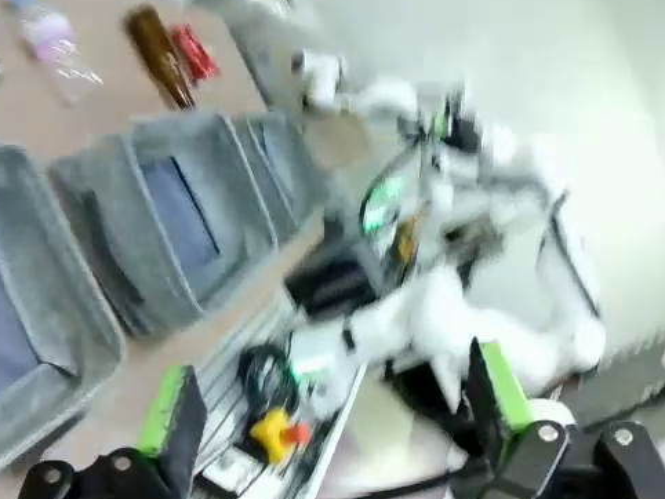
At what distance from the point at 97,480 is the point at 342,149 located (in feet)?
7.548

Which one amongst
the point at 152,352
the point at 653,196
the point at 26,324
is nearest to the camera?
the point at 26,324

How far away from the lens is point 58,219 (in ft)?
1.262

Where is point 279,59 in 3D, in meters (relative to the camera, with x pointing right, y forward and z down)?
(-0.213, 1.928, -0.771)

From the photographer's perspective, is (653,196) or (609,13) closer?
(609,13)

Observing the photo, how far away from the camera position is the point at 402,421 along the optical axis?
1.281 metres

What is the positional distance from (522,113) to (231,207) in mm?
2752

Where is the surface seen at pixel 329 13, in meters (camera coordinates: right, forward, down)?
(-0.013, 2.942, -1.503)

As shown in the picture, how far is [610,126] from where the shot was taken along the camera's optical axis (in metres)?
2.861

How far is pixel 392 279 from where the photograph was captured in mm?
2165

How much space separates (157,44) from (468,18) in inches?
103.85

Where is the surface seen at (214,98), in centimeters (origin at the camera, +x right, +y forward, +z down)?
(-23.0, 92.8, -29.4)

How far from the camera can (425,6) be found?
284.2 cm

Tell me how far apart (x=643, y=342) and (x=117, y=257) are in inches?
154.36

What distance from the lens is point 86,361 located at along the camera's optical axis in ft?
1.339

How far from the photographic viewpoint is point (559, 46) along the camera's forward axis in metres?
2.761

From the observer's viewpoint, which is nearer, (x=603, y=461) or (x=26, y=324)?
(x=603, y=461)

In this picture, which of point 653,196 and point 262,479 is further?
point 653,196

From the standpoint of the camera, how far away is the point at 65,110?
1.740 ft

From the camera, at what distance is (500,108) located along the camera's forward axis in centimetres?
299.7

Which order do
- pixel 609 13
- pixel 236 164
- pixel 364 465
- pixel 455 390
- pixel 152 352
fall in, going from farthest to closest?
pixel 609 13
pixel 455 390
pixel 364 465
pixel 236 164
pixel 152 352

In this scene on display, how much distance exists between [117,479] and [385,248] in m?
2.064

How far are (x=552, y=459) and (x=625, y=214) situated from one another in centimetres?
355.8
